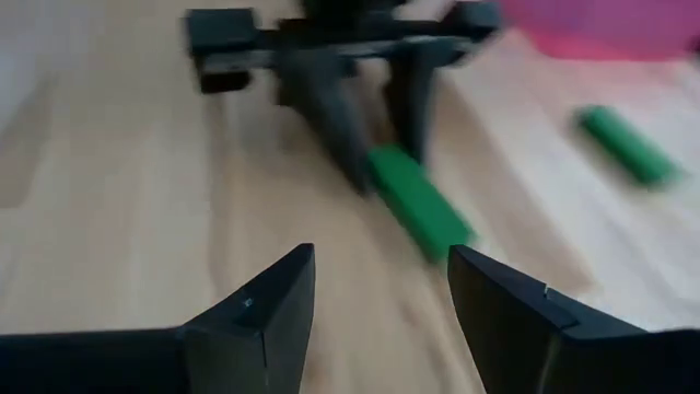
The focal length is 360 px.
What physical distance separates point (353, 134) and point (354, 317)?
0.093 metres

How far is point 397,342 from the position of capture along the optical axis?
0.155 m

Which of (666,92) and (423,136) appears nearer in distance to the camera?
(423,136)

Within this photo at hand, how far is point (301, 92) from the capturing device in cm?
18.6

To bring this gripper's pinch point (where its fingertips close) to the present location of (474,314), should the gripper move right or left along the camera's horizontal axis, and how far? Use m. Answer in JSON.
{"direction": "right", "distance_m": 0.019}

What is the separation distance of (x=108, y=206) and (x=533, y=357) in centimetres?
19.5

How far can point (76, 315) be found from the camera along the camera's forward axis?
0.471 feet

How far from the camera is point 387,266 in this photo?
0.178 meters

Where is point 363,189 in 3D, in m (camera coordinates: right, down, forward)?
(0.003, -0.004, 0.202)

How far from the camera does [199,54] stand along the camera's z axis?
162 millimetres

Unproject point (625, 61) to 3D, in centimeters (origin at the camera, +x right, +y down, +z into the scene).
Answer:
(28.0, -14.2, 37.0)

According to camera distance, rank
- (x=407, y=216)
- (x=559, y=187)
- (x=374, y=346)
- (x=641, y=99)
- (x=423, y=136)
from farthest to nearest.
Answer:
(x=641, y=99)
(x=559, y=187)
(x=423, y=136)
(x=407, y=216)
(x=374, y=346)

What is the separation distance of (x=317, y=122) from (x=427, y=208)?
0.074 m

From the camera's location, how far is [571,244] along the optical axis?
204 mm

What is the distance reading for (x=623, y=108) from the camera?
310 mm

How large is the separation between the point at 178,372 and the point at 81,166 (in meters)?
0.204

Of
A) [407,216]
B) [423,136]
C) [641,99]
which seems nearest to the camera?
[407,216]

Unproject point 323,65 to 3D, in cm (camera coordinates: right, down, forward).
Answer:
(-1.8, -6.7, 18.2)

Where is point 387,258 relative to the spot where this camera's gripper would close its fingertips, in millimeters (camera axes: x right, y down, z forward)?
(5, 13, 72)

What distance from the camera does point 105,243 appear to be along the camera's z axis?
0.165 meters

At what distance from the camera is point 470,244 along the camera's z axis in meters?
0.185

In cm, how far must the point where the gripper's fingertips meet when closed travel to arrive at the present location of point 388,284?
6.8

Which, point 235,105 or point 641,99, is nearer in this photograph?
point 235,105

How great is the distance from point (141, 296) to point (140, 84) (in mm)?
158

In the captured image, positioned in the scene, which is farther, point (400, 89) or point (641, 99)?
point (641, 99)

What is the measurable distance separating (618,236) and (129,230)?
0.887 feet

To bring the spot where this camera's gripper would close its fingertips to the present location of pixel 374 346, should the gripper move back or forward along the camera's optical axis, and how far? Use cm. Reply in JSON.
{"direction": "forward", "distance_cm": 4.4}
